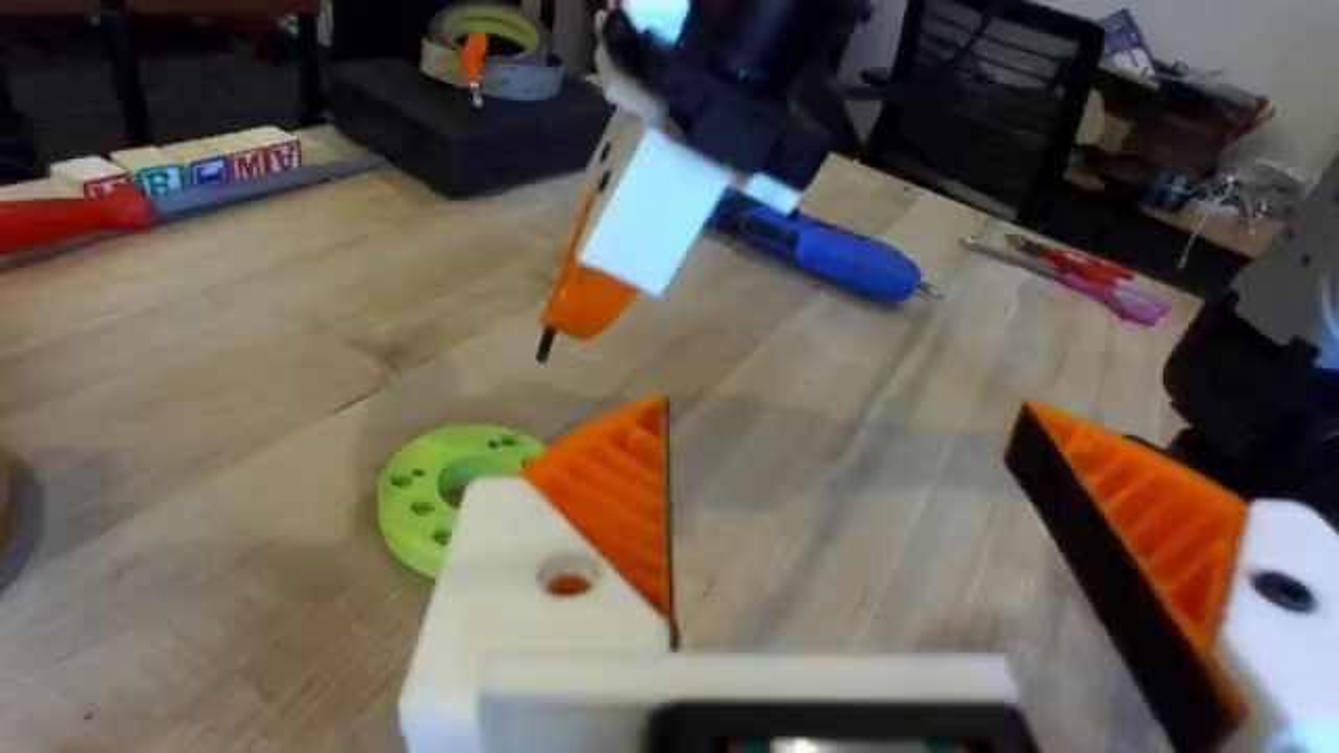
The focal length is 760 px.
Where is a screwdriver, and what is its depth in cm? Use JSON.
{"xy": [844, 258], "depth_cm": 62.2}
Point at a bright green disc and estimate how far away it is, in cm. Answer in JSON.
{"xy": [463, 452], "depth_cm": 36.7}
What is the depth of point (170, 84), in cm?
265.4
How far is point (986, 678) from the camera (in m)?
0.116
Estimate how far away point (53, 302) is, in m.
0.420
